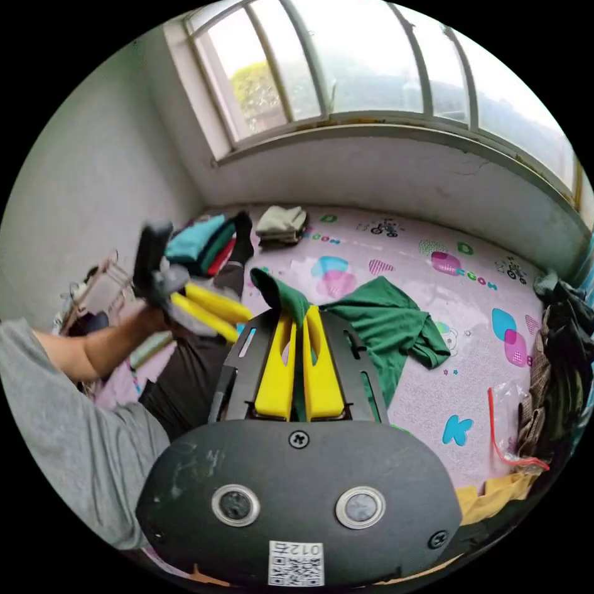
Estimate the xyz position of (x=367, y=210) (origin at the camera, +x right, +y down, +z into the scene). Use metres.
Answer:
(0.447, -0.551, 1.002)

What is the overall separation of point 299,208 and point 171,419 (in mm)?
1104

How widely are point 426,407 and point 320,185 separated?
49.90 inches

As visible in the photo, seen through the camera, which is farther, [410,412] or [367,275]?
[367,275]

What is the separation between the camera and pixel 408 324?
0.505 m

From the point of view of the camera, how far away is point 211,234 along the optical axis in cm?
92.1

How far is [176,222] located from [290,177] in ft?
4.798

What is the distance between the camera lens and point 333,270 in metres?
0.766

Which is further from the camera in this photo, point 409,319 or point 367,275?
point 367,275

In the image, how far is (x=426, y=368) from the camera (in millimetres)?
434

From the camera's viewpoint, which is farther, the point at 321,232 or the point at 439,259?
the point at 321,232

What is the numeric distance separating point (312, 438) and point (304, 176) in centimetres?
130.7

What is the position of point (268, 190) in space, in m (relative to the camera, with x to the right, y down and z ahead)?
(-0.230, -0.855, 1.274)

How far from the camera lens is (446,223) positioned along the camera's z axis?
0.760m

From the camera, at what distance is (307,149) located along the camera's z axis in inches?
33.93

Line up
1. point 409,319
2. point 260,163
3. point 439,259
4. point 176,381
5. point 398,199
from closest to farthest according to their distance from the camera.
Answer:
point 176,381
point 409,319
point 439,259
point 398,199
point 260,163

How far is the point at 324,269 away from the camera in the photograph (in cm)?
78.4

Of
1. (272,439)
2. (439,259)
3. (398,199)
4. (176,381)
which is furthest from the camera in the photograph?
(398,199)

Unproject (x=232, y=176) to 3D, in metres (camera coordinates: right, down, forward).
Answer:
(-0.567, -1.061, 1.302)

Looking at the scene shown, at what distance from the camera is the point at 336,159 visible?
840 millimetres

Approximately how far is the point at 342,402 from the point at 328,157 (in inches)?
46.44

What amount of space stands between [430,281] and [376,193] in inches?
24.48

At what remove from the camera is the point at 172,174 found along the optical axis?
4.538 feet
